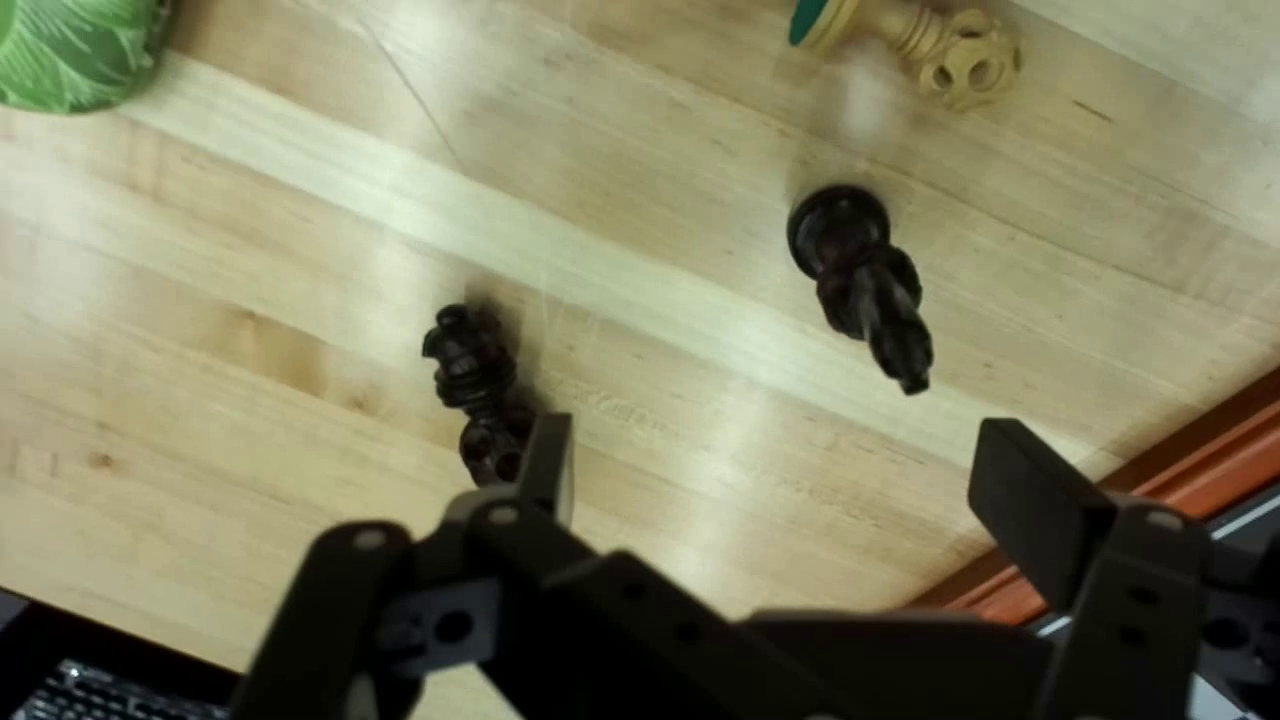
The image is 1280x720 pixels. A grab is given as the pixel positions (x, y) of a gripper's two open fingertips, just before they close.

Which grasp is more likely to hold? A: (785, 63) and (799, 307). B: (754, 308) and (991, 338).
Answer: B

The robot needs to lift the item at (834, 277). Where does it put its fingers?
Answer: [[803, 327], [951, 268]]

